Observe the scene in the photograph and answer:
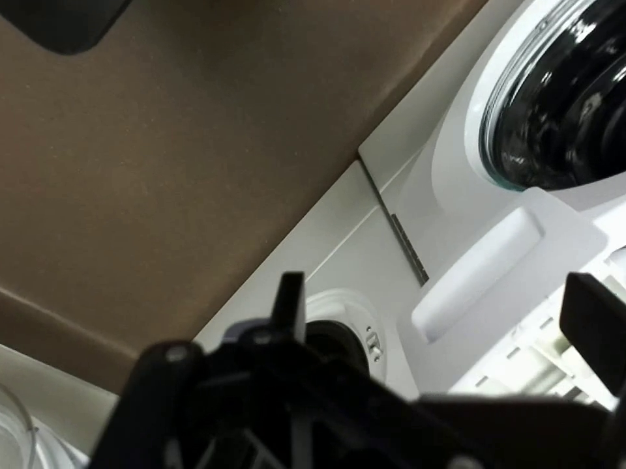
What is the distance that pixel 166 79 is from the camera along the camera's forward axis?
925 mm

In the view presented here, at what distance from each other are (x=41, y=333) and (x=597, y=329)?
116.7cm

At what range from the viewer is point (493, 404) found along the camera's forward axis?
0.302 ft

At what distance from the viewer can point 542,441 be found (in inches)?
3.30

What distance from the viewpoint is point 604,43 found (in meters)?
0.609

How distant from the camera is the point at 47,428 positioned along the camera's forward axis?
32.16 inches

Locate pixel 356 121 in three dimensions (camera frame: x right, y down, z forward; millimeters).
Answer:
(92, -238, 1004)

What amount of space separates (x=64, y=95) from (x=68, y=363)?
558 millimetres

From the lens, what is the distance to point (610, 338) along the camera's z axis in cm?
12.7

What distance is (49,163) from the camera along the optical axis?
977mm

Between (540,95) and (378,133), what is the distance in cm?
37.7

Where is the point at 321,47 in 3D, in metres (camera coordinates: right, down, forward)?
(0.017, -0.363, 0.928)

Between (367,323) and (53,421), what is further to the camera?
(53,421)

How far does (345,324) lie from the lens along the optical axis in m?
0.685

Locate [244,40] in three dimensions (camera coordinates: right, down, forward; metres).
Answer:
(-0.128, -0.364, 0.908)

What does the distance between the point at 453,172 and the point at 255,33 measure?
52.6 centimetres

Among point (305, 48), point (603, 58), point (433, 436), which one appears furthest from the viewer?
point (305, 48)

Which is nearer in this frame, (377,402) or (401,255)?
(377,402)

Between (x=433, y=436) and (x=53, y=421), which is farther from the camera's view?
(x=53, y=421)

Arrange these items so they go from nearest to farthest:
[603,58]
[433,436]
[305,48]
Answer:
[433,436]
[603,58]
[305,48]

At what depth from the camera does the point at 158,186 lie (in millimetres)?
1019

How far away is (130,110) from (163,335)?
54.7 cm

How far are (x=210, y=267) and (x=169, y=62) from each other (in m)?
0.452
